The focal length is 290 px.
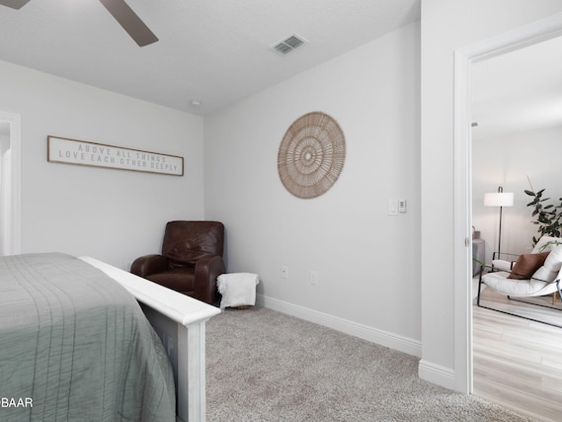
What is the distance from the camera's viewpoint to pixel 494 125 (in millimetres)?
4692

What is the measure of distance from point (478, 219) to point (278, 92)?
4.68 m

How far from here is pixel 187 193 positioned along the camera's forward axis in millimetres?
3905

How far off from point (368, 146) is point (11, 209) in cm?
326

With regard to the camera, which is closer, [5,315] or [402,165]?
[5,315]

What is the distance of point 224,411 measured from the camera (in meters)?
1.52

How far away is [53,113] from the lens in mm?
2805

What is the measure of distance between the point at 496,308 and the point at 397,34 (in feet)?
9.93

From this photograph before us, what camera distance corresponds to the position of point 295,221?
2980 millimetres

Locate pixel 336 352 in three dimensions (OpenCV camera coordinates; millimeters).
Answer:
(411, 1063, 2204)

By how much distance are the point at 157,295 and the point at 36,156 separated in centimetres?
253

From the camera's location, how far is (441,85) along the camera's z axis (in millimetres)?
1827

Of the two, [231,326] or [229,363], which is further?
[231,326]

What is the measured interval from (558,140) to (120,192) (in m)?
6.38

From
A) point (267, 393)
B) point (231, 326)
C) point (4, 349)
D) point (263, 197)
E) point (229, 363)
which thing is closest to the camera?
point (4, 349)

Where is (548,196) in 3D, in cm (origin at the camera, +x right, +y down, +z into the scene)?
(421, -24, 477)

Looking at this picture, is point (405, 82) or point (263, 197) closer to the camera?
point (405, 82)

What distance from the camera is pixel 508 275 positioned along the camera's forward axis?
323cm

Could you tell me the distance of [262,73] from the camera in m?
2.87

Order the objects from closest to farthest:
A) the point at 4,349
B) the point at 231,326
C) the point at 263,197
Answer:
the point at 4,349 < the point at 231,326 < the point at 263,197

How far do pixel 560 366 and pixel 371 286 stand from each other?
1.31 m

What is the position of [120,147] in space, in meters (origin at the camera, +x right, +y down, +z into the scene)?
(-1.85, -0.72, 3.24)

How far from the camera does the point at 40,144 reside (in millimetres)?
2725
